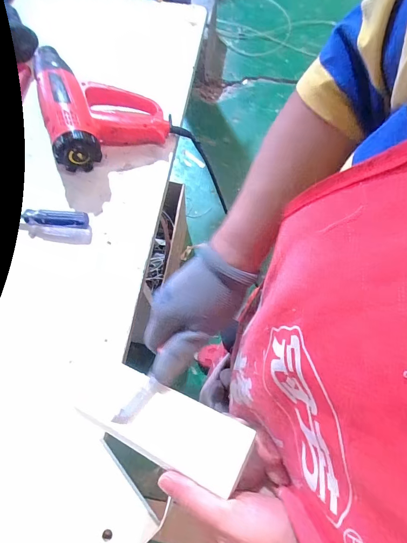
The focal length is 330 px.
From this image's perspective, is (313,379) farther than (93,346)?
No

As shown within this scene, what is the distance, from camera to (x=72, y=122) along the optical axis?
0.48m

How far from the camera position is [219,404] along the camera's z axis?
0.34m

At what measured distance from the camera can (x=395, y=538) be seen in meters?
0.13

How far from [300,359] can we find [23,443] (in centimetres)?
37.7

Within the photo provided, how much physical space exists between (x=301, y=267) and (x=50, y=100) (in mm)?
488

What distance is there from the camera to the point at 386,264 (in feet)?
0.47

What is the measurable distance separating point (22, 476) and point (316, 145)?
0.46 metres

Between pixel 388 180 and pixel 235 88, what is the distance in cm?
188.4

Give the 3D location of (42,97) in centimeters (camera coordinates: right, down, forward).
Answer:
(-25.0, -27.0, 50.9)

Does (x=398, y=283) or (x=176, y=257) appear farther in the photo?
(x=176, y=257)

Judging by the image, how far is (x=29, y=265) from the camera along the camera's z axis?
0.54 m

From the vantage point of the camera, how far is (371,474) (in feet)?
0.45

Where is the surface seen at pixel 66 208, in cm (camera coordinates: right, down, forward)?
(-21.5, -10.0, 51.5)

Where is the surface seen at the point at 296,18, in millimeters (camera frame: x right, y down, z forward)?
(587, -1595, 2062)

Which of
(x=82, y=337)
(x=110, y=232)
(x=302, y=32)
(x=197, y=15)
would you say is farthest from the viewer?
(x=302, y=32)

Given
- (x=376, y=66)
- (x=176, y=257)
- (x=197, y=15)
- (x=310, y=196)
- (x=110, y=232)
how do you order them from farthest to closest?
(x=176, y=257) > (x=197, y=15) > (x=110, y=232) > (x=376, y=66) > (x=310, y=196)

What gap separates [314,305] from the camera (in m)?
0.17

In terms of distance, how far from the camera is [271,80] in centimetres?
183.8

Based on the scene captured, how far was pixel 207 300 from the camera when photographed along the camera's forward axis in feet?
0.89

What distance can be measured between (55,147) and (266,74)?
1760mm

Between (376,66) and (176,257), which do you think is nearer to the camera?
(376,66)
